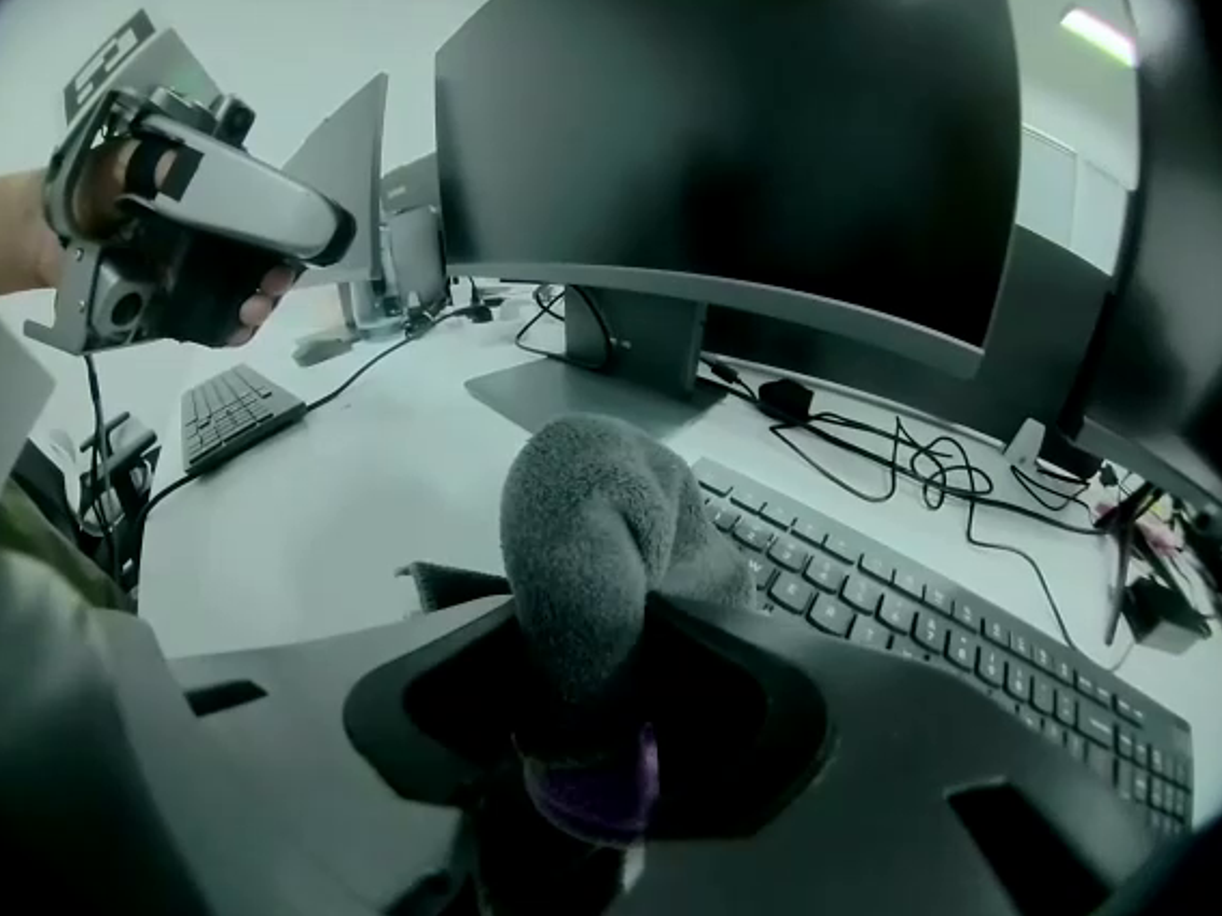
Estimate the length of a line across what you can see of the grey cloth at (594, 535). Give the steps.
True span ≈ 6.5 cm
Endpoints: (535, 436), (643, 617)
Span in pixels = √((643 − 535)² + (617 − 436)²) = 211 px
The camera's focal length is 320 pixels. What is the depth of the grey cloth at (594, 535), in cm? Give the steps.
Depth = focal length × true span ÷ span in pixels = 320 × 6.5 ÷ 211 = 9.9 cm
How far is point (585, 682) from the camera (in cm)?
8.3
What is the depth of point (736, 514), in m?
0.156
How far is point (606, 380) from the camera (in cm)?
33.8
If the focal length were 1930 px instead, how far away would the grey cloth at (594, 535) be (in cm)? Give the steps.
Depth = focal length × true span ÷ span in pixels = 1930 × 6.5 ÷ 211 = 59.5 cm
